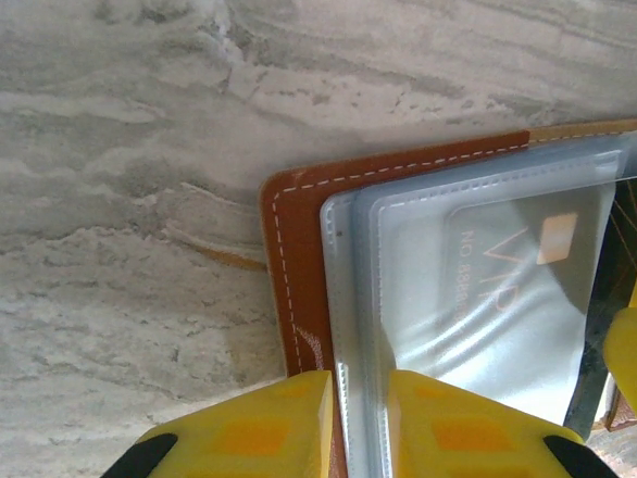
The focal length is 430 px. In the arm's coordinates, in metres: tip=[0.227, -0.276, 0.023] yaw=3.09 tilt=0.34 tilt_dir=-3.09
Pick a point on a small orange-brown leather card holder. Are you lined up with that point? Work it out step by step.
Small orange-brown leather card holder: at (294, 195)
Where the gripper would land: (354, 384)
Gap right in the image ~ -0.010 m
Gap up in the image ~ 0.045 m
Image right, in the arm's axes = (cos(yaw), sin(yaw)) = (cos(3.09), sin(3.09)) = (-0.999, 0.052)
Image up, in the arm's axes = (-sin(yaw), cos(yaw)) = (-0.052, -0.999)
Move = gap right * image right + gap up * image up = -0.010 * (-0.999, 0.052) + 0.045 * (-0.052, -0.999) = (0.008, -0.045) m
New position = tip + move = (0.227, -0.276) + (0.008, -0.045) = (0.235, -0.321) m
Distance to move = sqrt(0.008**2 + (-0.045)**2) = 0.046 m
Lined up (within 0.02 m)? 0.046 >= 0.02, so no
